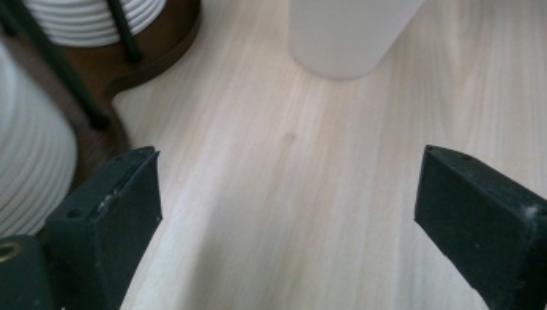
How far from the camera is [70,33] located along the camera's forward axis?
153 millimetres

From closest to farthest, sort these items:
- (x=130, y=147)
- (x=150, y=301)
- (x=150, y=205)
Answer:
(x=150, y=205), (x=150, y=301), (x=130, y=147)

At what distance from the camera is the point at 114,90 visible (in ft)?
0.523

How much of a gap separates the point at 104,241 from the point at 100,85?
0.112 m

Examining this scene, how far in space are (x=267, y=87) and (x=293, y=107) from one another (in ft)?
0.059

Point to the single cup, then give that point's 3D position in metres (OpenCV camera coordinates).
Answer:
(361, 8), at (0.035, -0.058, 0.135)

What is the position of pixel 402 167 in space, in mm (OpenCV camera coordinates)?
(61, 6, 164)

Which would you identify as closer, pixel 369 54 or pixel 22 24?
pixel 22 24

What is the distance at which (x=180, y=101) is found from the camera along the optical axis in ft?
0.544

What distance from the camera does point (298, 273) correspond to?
13.8cm

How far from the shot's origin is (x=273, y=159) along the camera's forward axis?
15.8 cm

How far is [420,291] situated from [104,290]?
0.398ft

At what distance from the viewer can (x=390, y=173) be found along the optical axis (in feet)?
0.532

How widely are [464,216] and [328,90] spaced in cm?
11.1

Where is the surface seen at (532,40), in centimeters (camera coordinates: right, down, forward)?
(15.7, -7.0, 21.3)

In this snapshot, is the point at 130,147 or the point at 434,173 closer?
the point at 434,173

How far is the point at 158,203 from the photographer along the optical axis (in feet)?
0.312

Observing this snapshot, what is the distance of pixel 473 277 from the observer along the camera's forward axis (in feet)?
0.258
